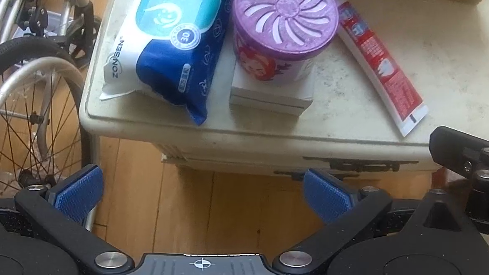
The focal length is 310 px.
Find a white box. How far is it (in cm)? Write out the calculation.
Location: (294, 97)
Edge pixels: (231, 85), (312, 95)
Apparent size = √((312 - 231)² + (95 - 85)²) = 82 px
Actual size ≈ 5.6 cm
Distance from the camera = focal length · actual size / apparent size = 310 · 5.6 / 82 = 21.2 cm
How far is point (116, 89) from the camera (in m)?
0.206
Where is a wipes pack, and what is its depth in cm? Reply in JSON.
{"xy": [169, 40], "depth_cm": 19.3}
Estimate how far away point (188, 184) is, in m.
0.803
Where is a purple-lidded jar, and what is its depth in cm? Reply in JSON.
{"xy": [285, 14], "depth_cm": 16.8}
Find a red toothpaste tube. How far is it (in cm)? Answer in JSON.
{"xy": [398, 93], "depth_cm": 22.0}
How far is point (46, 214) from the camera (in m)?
0.077
